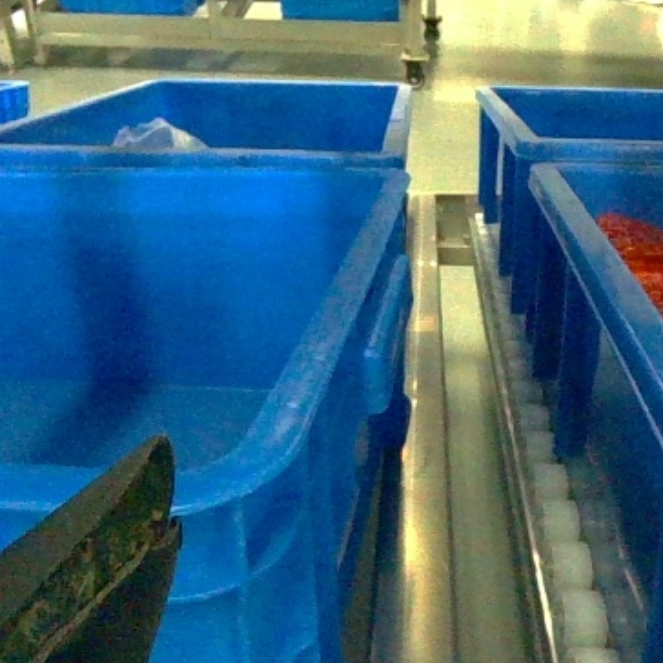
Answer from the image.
In gripper-forward terms, how far away is the rail seen at [571, 571] from the tips? Report lengths in centimeters. No need to be exact. Spell it out.
nineteen centimetres

does the gripper need to shift right to line up with the rail seen at [571, 571]
(Y/N)
Y

How much should the hand move up or down, in its own frame, to line up with the rail seen at [571, 571]? Report lengths in centimeters. No need to be exact. Spell it out.
down: twenty-six centimetres

